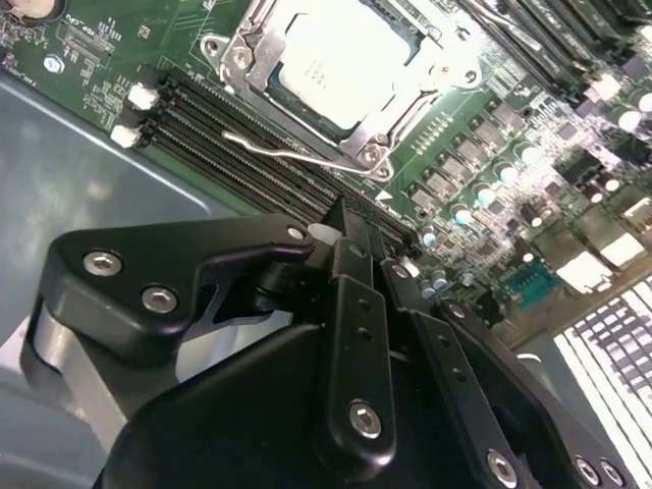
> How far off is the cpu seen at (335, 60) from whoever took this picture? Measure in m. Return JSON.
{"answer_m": 0.16}
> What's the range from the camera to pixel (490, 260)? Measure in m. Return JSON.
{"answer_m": 0.23}
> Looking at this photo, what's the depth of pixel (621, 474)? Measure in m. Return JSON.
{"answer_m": 0.08}
